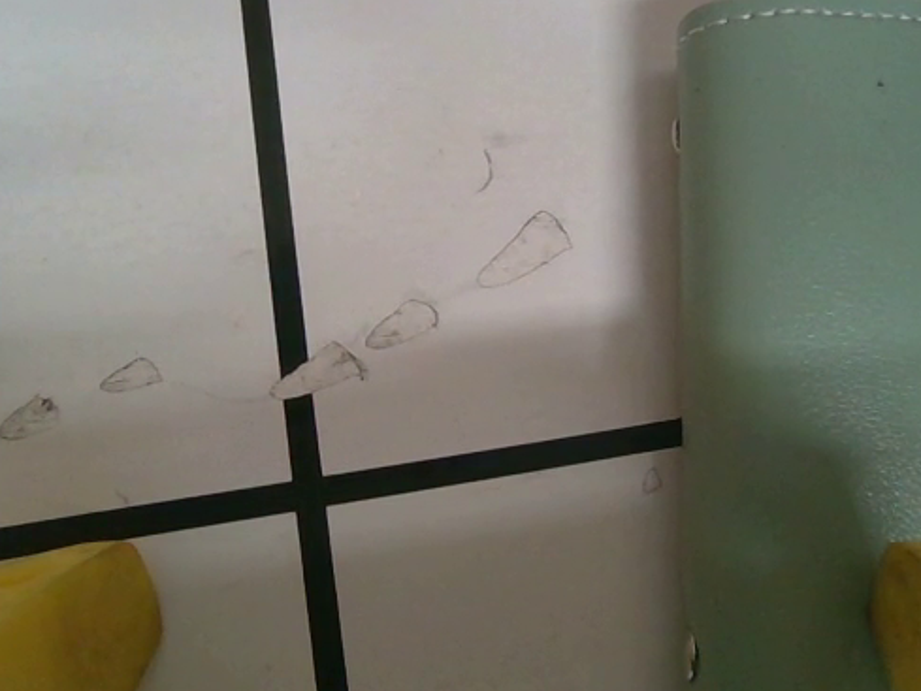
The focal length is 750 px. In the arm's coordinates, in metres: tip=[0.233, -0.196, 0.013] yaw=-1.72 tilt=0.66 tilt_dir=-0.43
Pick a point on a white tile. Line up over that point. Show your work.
White tile: at (513, 607)
Where the gripper would land: (493, 565)
Error right in the picture ≈ 0.003 m
Error up in the picture ≈ -0.006 m
Picture right, in the arm's axes = (cos(yaw), sin(yaw)) = (cos(-1.72), sin(-1.72)) = (-0.149, -0.989)
Picture up, in the arm's axes = (-sin(yaw), cos(yaw)) = (0.989, -0.149)
Move = error right * picture right + error up * picture up = 0.003 * (-0.149, -0.989) + (-0.006) * (0.989, -0.149) = (-0.006, -0.002) m
Goal = tip + move = (0.233, -0.196) + (-0.006, -0.002) = (0.227, -0.198) m
Distance to move = sqrt((-0.006)^2 + (-0.002)^2) = 0.006 m
Lined up before moving (within 0.02 m)? 0.006 < 0.02, so yes
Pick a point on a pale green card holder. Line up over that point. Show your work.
Pale green card holder: at (889, 187)
Where the gripper would land: (493, 565)
Error right in the picture ≈ 0.050 m
Error up in the picture ≈ 0.051 m
Picture right, in the arm's axes = (cos(yaw), sin(yaw)) = (cos(-1.72), sin(-1.72)) = (-0.149, -0.989)
Picture up, in the arm's axes = (-sin(yaw), cos(yaw)) = (0.989, -0.149)
Move = error right * picture right + error up * picture up = 0.050 * (-0.149, -0.989) + 0.051 * (0.989, -0.149) = (0.043, -0.057) m
Goal = tip + move = (0.233, -0.196) + (0.043, -0.057) = (0.276, -0.253) m
Distance to move = sqrt(0.043^2 + (-0.057)^2) = 0.071 m
Lined up before moving (within 0.02 m)? 0.071 >= 0.02, so no
